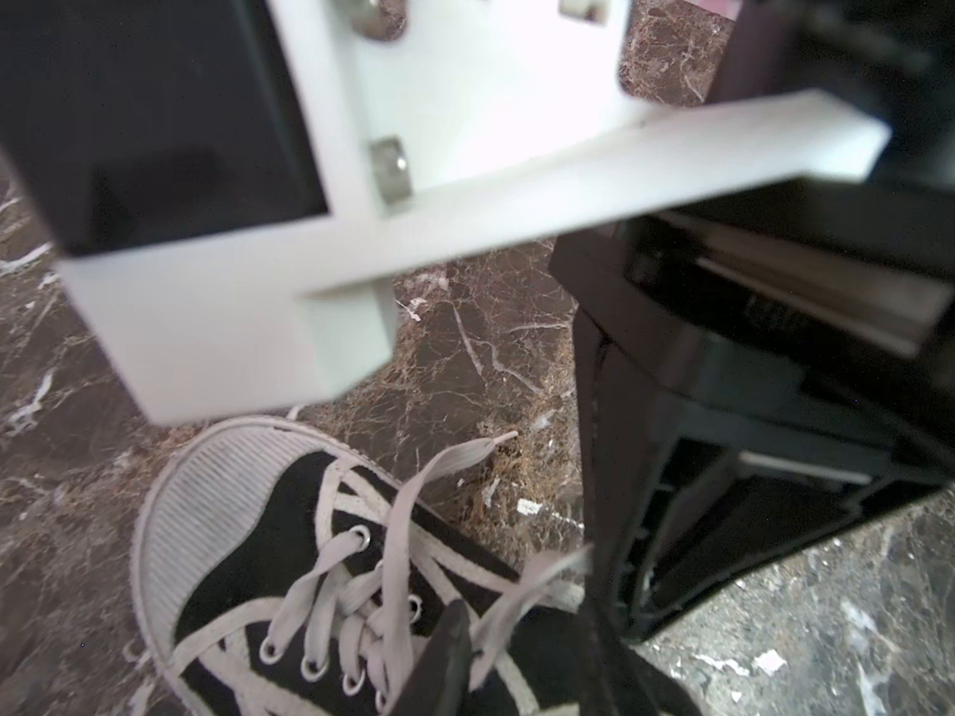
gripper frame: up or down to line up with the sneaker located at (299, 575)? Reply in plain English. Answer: To aim directly at the sneaker located at (299, 575), the end effector must shift, in its own frame, down.
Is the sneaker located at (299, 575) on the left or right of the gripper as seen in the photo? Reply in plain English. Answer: In this image, the sneaker located at (299, 575) sits on the gripper's left.
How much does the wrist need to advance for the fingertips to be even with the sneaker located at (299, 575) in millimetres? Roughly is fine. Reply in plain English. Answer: The gripper's remaining advance to be level with the sneaker located at (299, 575) is 46mm.
